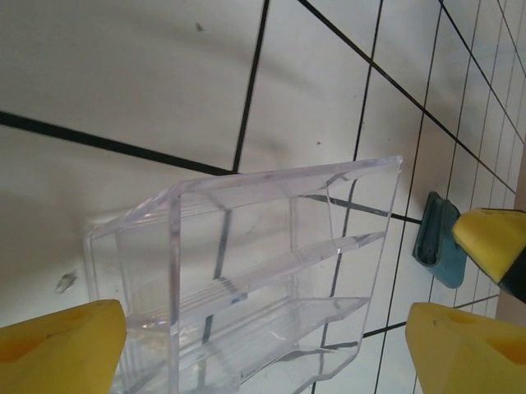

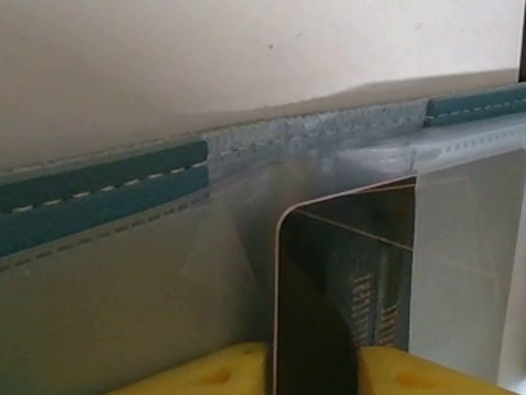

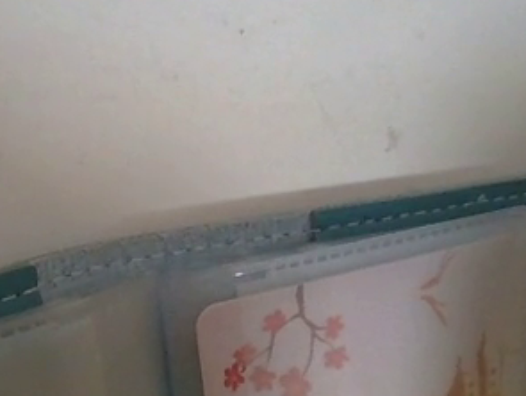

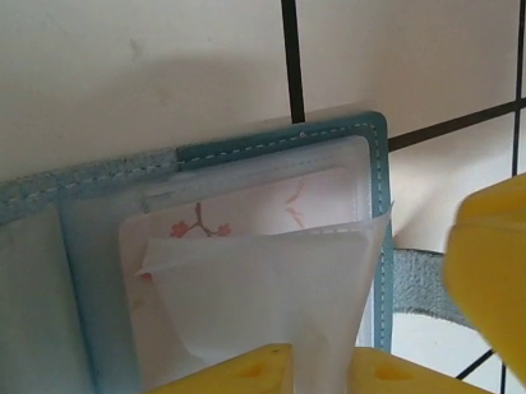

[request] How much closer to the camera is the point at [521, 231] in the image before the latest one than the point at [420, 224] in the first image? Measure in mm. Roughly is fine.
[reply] 195 millimetres
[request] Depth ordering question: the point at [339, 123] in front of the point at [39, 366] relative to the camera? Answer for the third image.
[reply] nope
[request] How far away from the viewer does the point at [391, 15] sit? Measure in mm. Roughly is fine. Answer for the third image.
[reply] 110 millimetres
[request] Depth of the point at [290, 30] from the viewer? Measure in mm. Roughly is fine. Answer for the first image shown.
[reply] 168 millimetres
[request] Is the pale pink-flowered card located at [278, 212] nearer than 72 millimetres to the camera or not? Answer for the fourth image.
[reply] nope
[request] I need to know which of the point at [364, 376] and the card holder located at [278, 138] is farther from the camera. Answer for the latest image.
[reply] the card holder located at [278, 138]
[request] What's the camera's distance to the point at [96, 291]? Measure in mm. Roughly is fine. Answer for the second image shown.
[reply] 74 millimetres
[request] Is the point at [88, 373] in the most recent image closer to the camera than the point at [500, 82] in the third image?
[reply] yep
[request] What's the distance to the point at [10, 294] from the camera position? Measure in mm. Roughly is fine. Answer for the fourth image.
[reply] 87 millimetres
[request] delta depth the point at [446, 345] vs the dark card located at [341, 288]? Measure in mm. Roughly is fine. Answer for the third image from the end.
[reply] 20 millimetres
